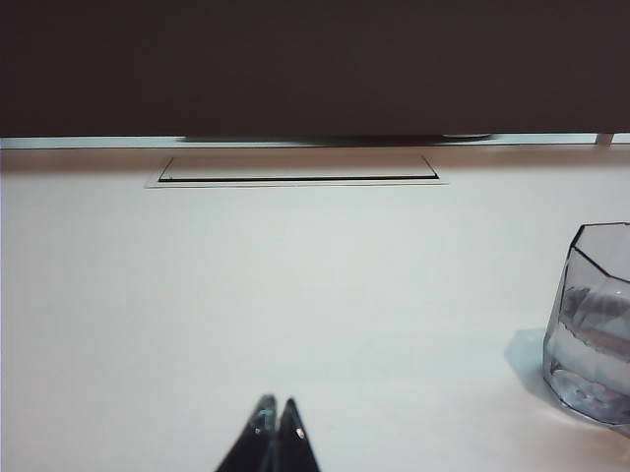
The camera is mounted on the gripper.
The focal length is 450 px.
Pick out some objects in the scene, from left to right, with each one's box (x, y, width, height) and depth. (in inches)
1. dark brown panel: [0, 0, 630, 137], 24.4 in
2. clear drinking glass: [543, 222, 87, 212], 10.2 in

